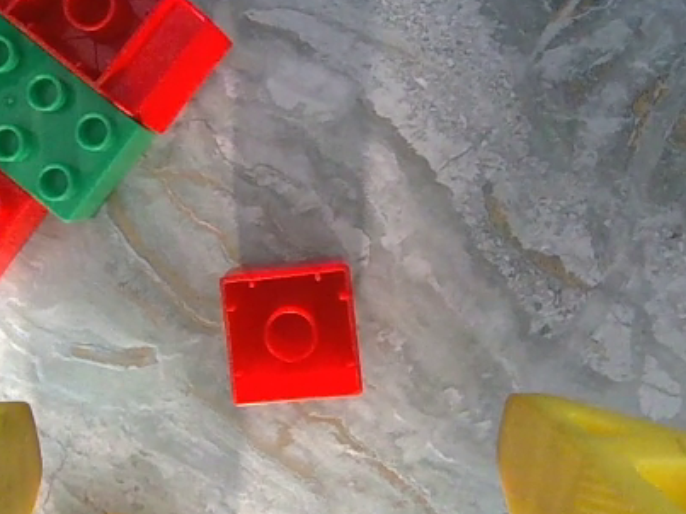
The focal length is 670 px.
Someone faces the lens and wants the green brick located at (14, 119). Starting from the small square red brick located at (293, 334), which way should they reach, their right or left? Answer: Right
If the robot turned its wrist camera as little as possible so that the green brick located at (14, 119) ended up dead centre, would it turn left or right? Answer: Left
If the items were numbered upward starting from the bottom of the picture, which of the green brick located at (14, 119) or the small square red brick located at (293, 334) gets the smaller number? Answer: The small square red brick
